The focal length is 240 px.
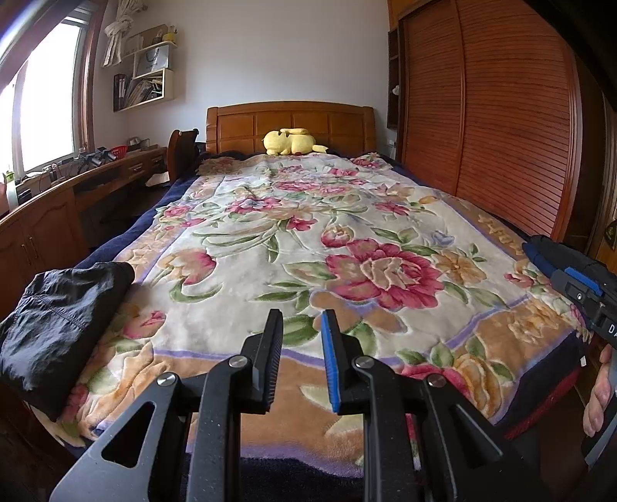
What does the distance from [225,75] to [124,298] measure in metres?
1.999

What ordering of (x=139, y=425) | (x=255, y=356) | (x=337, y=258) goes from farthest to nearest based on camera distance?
(x=337, y=258), (x=255, y=356), (x=139, y=425)

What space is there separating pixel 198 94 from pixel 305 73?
93.1 cm

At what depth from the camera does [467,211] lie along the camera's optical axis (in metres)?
0.712

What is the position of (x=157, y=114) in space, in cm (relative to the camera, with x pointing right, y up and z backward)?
(-132.3, 132.1, -155.6)

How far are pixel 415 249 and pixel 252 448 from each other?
1.883 feet

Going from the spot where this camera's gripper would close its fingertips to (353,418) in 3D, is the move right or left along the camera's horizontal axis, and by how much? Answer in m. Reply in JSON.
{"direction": "right", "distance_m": 0.055}

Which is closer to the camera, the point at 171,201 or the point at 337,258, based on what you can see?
the point at 337,258

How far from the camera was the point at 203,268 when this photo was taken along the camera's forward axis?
495mm

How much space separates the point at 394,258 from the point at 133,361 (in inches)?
22.28

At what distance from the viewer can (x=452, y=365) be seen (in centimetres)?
26.5

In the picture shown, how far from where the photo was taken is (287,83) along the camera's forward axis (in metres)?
1.603

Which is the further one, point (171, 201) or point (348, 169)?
point (348, 169)

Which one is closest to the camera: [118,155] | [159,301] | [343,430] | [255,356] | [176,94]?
[255,356]

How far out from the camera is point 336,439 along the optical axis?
7.48 inches

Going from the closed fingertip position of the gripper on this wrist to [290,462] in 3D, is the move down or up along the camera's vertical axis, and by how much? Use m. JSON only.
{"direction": "down", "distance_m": 0.161}

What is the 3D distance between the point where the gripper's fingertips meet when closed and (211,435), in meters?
0.087

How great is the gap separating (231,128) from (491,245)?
6.291 feet

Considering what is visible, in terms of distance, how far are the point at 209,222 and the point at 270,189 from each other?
393 mm

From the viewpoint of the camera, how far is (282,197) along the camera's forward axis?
0.932m

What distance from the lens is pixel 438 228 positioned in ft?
2.282

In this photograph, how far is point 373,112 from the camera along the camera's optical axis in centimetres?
173.4

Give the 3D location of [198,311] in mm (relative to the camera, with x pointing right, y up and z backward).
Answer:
(-182, -90, -381)

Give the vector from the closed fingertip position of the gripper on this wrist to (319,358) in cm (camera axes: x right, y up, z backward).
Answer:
(2.2, -9.8, -17.1)

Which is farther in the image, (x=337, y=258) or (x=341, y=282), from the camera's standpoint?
(x=337, y=258)

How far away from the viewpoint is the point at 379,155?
1.632m

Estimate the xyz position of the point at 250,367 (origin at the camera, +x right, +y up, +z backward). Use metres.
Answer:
(-0.019, -0.039, -0.079)
